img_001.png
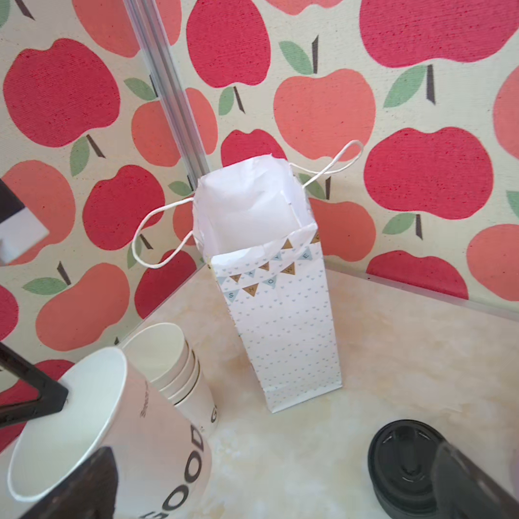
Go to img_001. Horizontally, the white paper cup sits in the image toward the left.
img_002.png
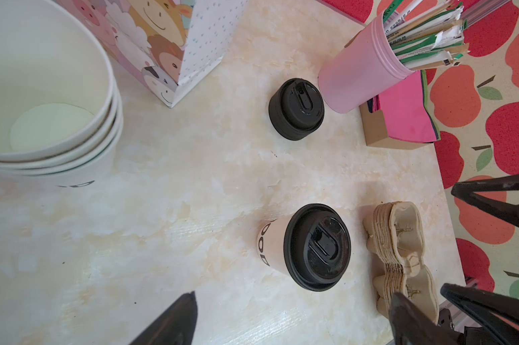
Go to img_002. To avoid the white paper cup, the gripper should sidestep right.
